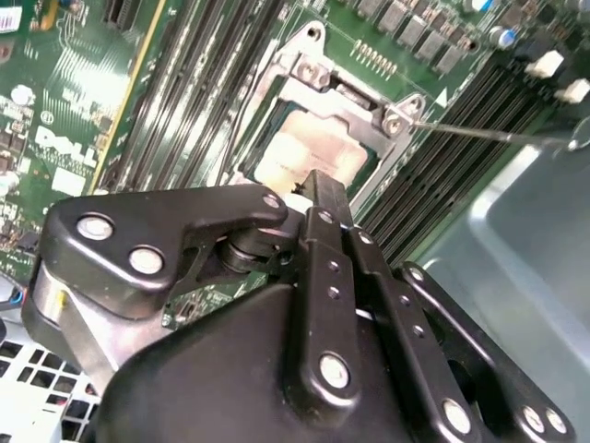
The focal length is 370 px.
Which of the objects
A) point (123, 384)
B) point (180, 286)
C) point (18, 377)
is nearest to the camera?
point (123, 384)

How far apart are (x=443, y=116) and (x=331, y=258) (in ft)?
0.371

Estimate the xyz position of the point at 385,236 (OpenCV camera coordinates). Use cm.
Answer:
(5.1, 0.9, 20.4)

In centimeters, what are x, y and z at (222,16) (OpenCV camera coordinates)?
(-2.7, -7.9, 14.1)

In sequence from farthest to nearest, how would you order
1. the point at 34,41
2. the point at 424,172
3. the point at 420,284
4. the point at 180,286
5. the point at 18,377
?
the point at 18,377 > the point at 424,172 > the point at 34,41 > the point at 420,284 > the point at 180,286

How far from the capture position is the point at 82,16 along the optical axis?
0.139 meters

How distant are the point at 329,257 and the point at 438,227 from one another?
0.129m

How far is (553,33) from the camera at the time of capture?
0.509ft

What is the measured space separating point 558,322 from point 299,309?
119mm

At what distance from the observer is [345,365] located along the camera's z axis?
65 millimetres

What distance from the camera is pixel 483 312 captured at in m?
0.167

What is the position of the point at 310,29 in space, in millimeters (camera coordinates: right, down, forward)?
(7, -79, 150)

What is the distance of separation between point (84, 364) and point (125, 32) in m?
0.128

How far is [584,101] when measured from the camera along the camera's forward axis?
0.166m

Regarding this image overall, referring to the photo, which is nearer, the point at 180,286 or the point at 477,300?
the point at 180,286

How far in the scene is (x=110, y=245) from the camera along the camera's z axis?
0.221ft

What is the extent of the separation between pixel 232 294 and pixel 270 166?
0.300 feet

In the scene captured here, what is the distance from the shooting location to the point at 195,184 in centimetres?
17.8

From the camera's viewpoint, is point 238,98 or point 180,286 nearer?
point 180,286

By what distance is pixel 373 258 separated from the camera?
0.376 feet

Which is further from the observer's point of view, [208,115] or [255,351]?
[208,115]

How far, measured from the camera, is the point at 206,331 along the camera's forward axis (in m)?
0.066

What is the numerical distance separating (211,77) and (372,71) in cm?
6.9
